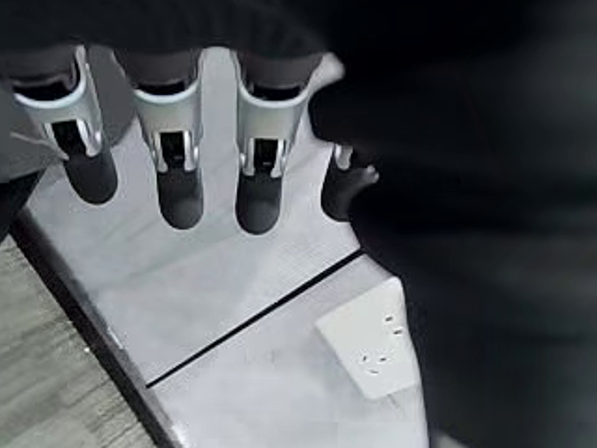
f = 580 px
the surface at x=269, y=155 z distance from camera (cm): 18.0
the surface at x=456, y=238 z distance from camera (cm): 6.4
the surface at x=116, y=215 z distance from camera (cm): 59.5
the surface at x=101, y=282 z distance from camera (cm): 63.7
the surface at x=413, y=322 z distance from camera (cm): 8.0
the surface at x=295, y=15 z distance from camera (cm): 7.0
